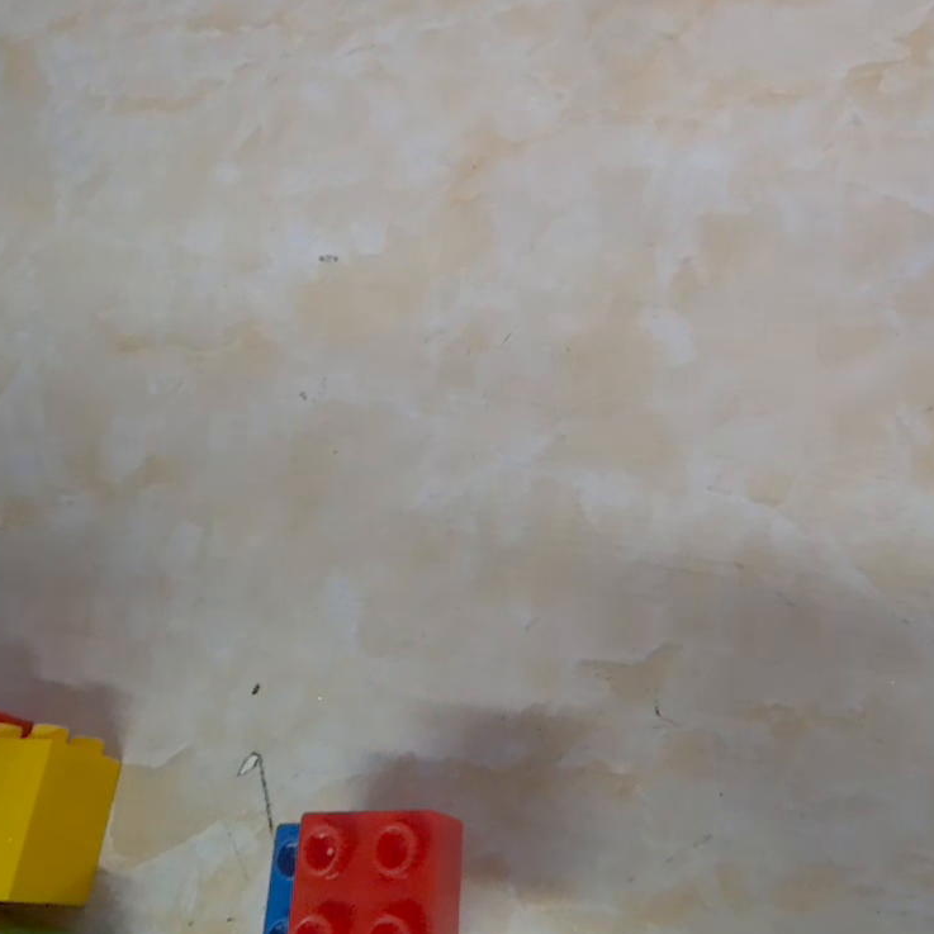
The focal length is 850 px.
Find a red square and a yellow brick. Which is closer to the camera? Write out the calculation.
Red square: at (382, 861), depth ≈ 17.9 cm
Yellow brick: at (27, 797), depth ≈ 23.1 cm
Compare the depths: 17.9 < 23.1
Closer: red square
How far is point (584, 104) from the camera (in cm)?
34.3
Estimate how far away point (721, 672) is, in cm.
23.9
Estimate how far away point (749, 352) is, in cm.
28.0
